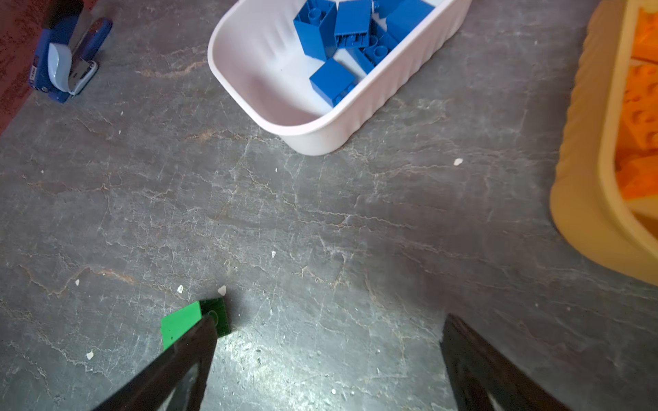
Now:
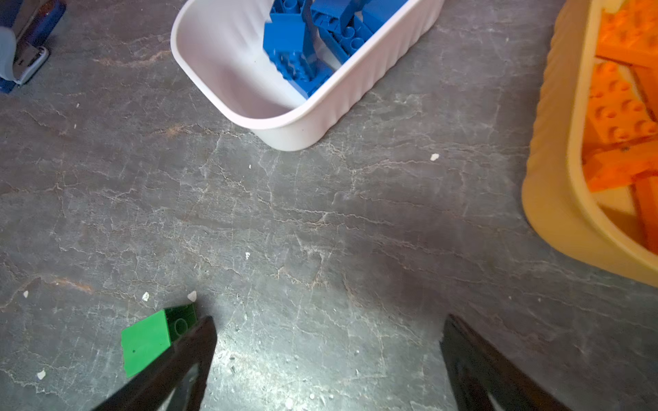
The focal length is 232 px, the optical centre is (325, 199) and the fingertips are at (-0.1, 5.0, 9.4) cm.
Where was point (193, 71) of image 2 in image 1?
[226, 80]
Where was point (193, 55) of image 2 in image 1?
[226, 65]
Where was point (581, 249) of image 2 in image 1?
[614, 257]
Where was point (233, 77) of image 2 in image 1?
[261, 85]
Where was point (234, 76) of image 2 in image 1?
[262, 84]
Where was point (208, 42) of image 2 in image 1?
[239, 53]
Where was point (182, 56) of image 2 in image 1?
[216, 66]
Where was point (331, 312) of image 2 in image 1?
[353, 311]
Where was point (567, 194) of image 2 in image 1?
[599, 201]
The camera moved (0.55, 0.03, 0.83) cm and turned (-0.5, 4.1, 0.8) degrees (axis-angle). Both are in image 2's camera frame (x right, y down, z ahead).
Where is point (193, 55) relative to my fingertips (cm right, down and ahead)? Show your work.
Same point in image 1: (226, 65)
Lens distortion: small, but non-square pixels can throw off triangulation
Depth ≈ 20.9 cm
Right of the camera ≈ -11.9 cm
Down from the camera ≈ -12.2 cm
From the fingertips = (right, down, depth) - fingertips = (-11.9, -12.2, 20.9) - (-0.1, 5.0, 9.4) = (-11.8, -17.2, 11.5) cm
Between the fingers? no
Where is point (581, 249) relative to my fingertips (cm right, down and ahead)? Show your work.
Same point in image 1: (614, 257)
Lens distortion: small
Corrected for the turn = (614, 257) rotated by (0.5, -4.1, -0.8) degrees = (575, 247)
Disparity in x = 575 - 581 = -6 px, too small to triangulate
Depth ≈ 13.9 cm
Right of the camera ≈ 15.4 cm
Down from the camera ≈ 2.8 cm
From the fingertips = (right, down, depth) - fingertips = (15.4, 2.8, 13.9) - (-0.1, 5.0, 9.4) = (15.5, -2.2, 4.5) cm
Between the fingers? no
